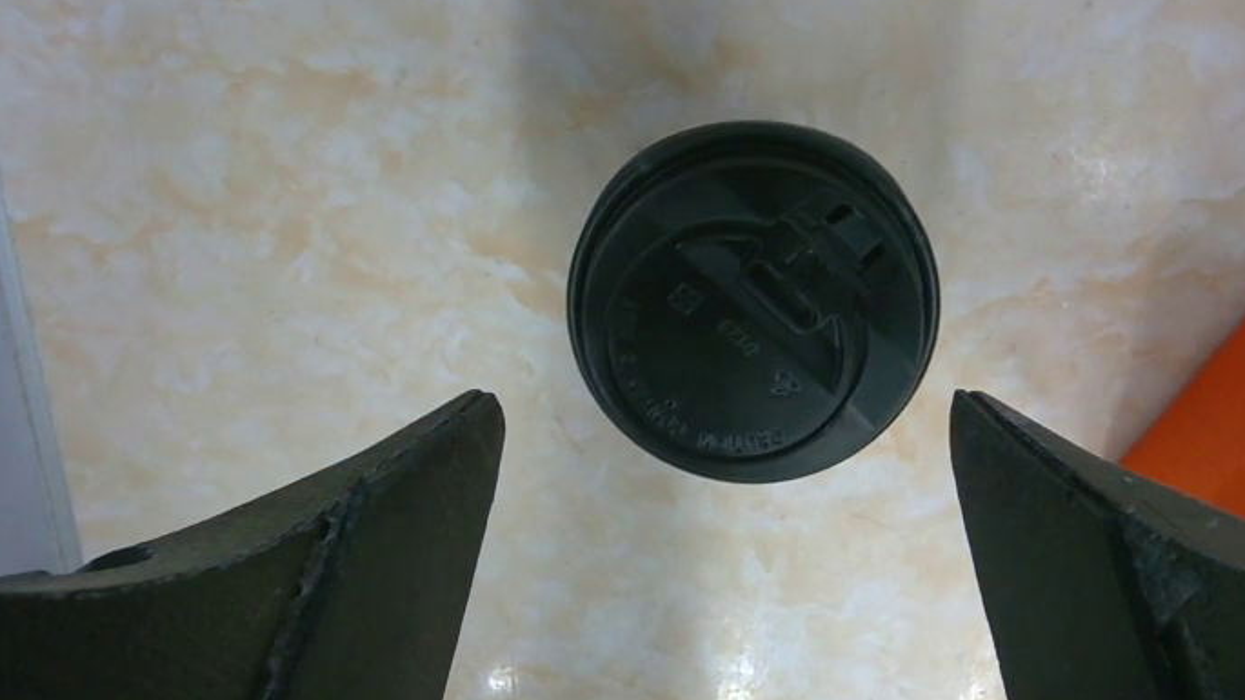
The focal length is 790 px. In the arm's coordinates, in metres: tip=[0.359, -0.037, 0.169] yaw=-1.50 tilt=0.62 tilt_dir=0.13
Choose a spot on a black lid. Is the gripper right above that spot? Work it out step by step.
Black lid: at (756, 288)
Spot straight below the gripper: (729, 359)
Error right in the picture ≈ 0.006 m
Error up in the picture ≈ 0.017 m
Picture right, in the arm's axes = (cos(yaw), sin(yaw)) = (cos(-1.50), sin(-1.50)) = (0.071, -0.997)
Picture up, in the arm's axes = (-sin(yaw), cos(yaw)) = (0.997, 0.071)
Move = error right · picture right + error up · picture up = 0.006 · (0.071, -0.997) + 0.017 · (0.997, 0.071) = (0.017, -0.005) m
Goal = tip + move = (0.359, -0.037) + (0.017, -0.005) = (0.376, -0.042) m
Length of the move = √(0.017² + (-0.005)²) = 0.018 m
Lined up (within 0.02 m)? 0.018 < 0.02, so yes
